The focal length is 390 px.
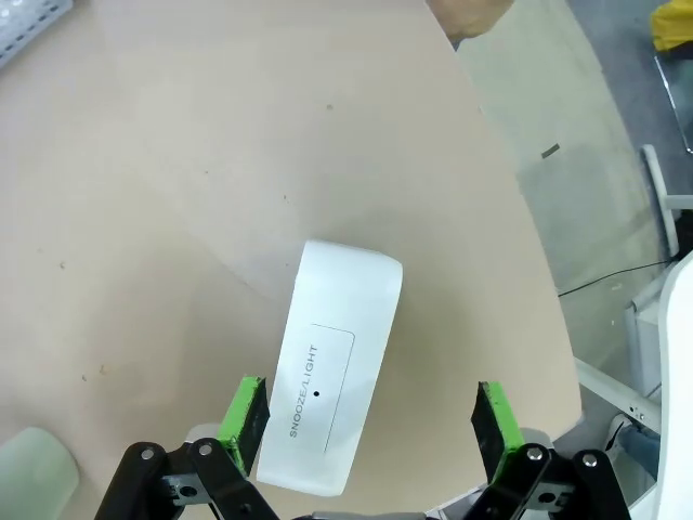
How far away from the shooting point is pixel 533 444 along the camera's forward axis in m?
0.10

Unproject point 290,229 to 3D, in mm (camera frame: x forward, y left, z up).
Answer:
(232, 34, 24)

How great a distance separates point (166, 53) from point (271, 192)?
0.12 m

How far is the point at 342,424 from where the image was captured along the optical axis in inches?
7.09

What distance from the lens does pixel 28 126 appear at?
203 millimetres

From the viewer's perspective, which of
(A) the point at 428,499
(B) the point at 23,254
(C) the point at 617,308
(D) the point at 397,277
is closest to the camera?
(D) the point at 397,277

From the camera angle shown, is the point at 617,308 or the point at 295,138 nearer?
the point at 295,138

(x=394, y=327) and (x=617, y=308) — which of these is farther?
(x=617, y=308)

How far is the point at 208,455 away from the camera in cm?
9.2

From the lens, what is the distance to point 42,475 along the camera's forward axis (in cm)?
20.0

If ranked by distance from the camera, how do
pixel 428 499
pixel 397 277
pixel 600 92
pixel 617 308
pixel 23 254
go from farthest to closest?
1. pixel 617 308
2. pixel 600 92
3. pixel 428 499
4. pixel 23 254
5. pixel 397 277

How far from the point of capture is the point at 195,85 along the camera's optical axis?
0.22 meters

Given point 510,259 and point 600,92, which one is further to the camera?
point 600,92

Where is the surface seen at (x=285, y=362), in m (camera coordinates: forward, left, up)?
(0.175, 0.028, -0.043)

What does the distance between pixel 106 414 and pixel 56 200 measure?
155 millimetres

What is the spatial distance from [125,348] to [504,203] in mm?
271

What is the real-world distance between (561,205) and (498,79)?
0.44 metres

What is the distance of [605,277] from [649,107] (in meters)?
0.70

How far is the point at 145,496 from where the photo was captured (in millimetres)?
77

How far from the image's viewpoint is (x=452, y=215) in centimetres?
24.1

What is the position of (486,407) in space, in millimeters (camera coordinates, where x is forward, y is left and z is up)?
(121, -47, -46)

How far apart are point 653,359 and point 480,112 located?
163.7cm

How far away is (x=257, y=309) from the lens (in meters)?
0.24
